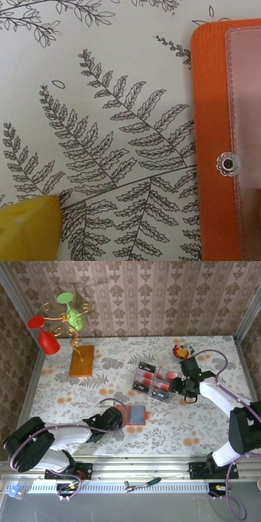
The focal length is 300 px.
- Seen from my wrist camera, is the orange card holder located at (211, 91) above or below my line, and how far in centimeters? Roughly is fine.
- Up 3 centimeters.
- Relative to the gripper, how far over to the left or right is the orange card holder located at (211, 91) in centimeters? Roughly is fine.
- Right 2 centimeters.
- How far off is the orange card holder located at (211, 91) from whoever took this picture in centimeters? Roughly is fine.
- Approx. 10 centimeters.
